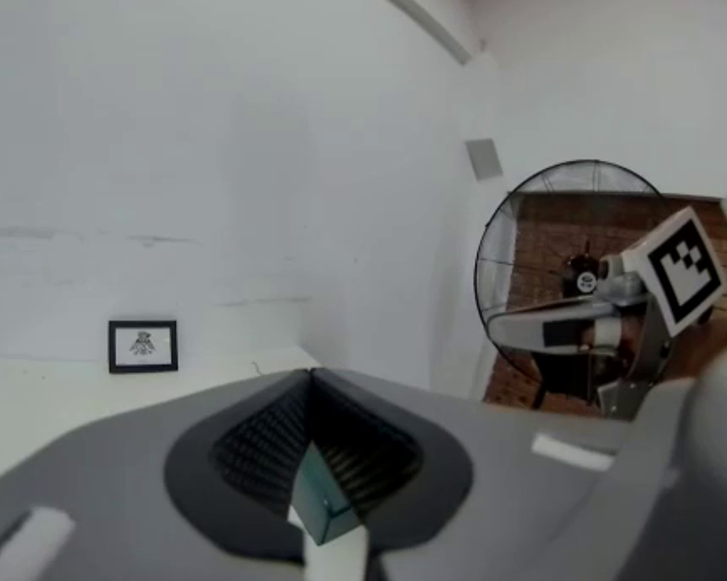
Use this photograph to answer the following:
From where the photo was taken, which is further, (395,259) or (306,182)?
(395,259)

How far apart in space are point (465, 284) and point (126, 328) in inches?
55.53

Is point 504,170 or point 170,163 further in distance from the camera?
point 504,170

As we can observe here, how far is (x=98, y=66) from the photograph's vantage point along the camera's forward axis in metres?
0.198

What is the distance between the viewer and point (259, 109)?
18.58 inches

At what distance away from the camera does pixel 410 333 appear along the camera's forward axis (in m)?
1.080

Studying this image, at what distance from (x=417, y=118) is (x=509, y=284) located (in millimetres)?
1003

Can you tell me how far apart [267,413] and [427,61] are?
134.1 cm

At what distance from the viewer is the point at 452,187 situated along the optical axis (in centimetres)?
110.8

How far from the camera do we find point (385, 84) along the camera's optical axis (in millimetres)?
727

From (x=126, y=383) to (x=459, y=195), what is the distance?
1.374 meters

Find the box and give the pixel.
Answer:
(328, 504)

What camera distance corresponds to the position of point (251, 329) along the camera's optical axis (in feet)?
1.956

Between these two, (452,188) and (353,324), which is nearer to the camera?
(353,324)

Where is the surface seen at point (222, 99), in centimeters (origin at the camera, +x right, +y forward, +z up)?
(-29.7, 40.6, 42.6)

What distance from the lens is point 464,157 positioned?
1156mm

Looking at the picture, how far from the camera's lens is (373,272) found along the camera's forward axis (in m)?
0.854

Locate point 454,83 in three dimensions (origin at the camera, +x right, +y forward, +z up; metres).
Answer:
(0.513, 1.030, 0.999)
